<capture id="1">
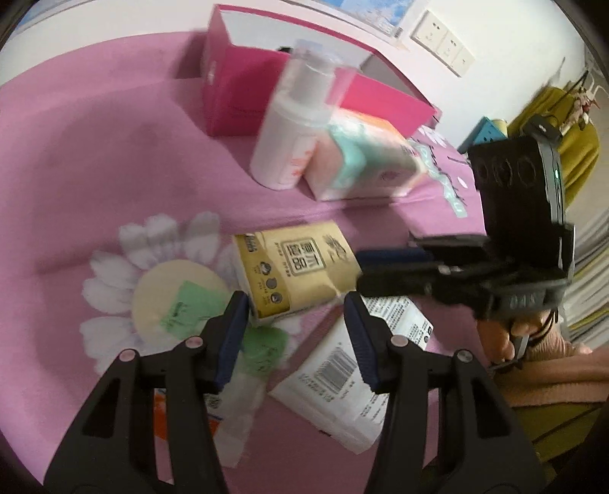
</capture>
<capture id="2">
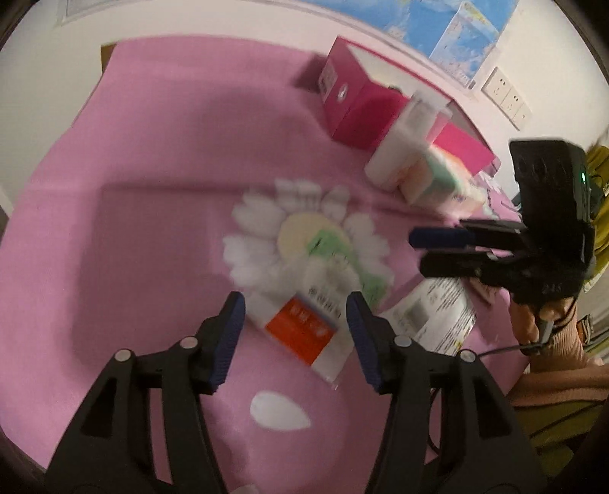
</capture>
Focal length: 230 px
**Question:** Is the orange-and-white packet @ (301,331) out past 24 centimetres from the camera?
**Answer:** no

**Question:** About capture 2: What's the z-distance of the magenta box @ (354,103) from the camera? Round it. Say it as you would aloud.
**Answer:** twenty-two centimetres

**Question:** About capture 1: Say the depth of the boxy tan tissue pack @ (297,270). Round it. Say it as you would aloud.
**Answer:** thirteen centimetres

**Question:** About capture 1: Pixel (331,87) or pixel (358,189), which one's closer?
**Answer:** pixel (331,87)

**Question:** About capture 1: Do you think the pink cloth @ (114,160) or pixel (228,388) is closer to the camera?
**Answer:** pixel (228,388)

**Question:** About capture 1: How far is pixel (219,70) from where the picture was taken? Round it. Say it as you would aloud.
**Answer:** fourteen centimetres

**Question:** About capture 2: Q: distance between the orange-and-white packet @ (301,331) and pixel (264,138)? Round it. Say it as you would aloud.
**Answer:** nineteen centimetres

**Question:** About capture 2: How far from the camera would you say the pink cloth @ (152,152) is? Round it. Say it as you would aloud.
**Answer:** seventeen centimetres

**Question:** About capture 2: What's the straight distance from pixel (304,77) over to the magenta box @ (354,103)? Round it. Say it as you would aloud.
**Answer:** eighteen centimetres

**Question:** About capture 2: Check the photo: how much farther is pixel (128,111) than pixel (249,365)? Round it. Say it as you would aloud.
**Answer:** seven centimetres

